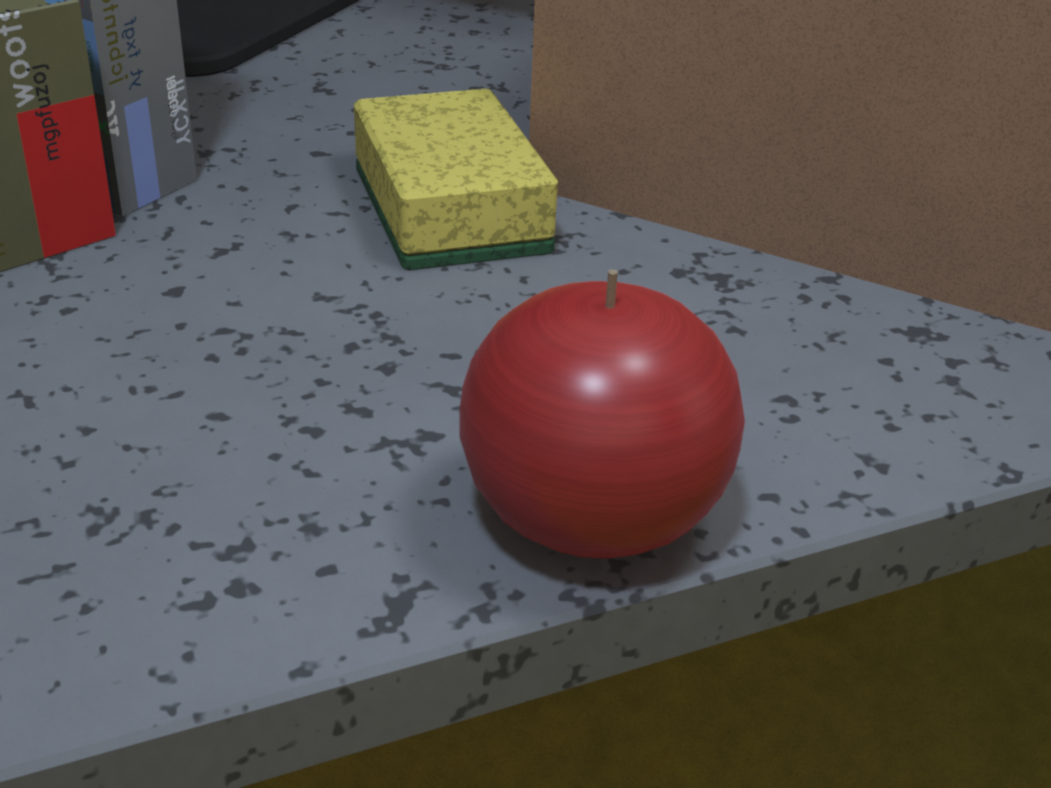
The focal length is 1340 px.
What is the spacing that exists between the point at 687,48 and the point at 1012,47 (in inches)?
4.58

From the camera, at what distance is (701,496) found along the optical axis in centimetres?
34.7

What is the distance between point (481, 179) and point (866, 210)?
5.64 inches

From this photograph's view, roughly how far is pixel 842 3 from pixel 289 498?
0.254 m

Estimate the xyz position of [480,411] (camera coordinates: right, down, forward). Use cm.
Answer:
(-1.2, 0.4, 34.8)

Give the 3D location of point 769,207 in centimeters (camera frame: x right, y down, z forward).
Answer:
(9.4, -7.2, 51.6)

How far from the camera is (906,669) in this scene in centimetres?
133.5

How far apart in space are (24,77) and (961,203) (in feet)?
1.090

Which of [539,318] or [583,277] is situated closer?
[539,318]

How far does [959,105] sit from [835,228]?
6.7 cm

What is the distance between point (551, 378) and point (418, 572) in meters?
0.072

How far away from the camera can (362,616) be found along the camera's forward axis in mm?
353

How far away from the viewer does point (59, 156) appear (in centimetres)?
48.8

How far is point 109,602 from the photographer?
354mm

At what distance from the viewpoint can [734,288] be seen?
1.651ft

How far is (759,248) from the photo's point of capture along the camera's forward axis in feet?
1.730

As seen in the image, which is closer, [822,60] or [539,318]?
[539,318]

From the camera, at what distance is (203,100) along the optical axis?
63.2 cm

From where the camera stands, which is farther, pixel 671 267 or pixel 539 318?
pixel 671 267

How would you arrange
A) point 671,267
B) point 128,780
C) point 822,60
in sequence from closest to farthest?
point 128,780
point 822,60
point 671,267

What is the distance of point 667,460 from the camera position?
335 mm

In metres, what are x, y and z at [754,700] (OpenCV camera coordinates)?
(0.221, 0.296, 1.294)

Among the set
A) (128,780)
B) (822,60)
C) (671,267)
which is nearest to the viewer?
(128,780)
